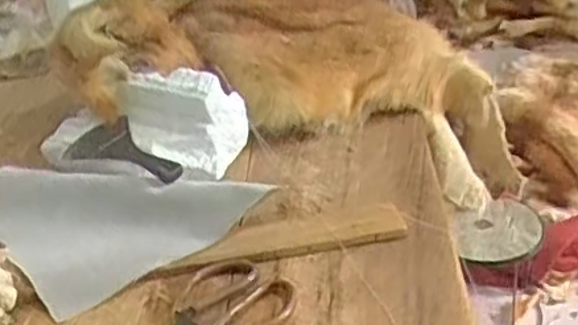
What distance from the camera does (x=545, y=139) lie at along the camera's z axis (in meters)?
2.04

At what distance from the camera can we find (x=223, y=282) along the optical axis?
69.6 cm

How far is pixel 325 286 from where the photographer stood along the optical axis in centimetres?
68.4

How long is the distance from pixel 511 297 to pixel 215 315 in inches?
53.93

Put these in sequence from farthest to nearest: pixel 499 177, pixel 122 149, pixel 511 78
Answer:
pixel 511 78 > pixel 499 177 > pixel 122 149

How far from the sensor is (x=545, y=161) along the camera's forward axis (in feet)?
6.61

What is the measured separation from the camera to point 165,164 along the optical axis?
31.24 inches

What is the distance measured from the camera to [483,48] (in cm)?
276.4

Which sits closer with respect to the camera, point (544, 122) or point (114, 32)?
point (114, 32)

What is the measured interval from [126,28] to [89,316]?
0.37 metres

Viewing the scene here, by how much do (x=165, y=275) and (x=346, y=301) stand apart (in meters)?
0.17

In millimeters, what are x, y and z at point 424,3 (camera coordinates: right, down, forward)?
(494, -580, 2772)

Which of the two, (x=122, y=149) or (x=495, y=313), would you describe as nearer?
(x=122, y=149)

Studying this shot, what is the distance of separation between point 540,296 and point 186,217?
1367 mm

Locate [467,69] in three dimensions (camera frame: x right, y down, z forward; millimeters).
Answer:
(225, -117, 951)

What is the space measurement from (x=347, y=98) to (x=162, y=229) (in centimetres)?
29.2

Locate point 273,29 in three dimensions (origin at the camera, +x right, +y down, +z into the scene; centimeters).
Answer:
(-1.8, -16.3, 93.8)

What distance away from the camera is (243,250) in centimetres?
71.9

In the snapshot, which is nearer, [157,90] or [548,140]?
[157,90]

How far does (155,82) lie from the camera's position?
871 millimetres

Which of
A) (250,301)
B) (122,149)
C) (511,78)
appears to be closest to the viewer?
(250,301)

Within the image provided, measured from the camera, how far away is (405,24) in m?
0.93

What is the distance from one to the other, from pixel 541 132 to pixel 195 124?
1.44 meters
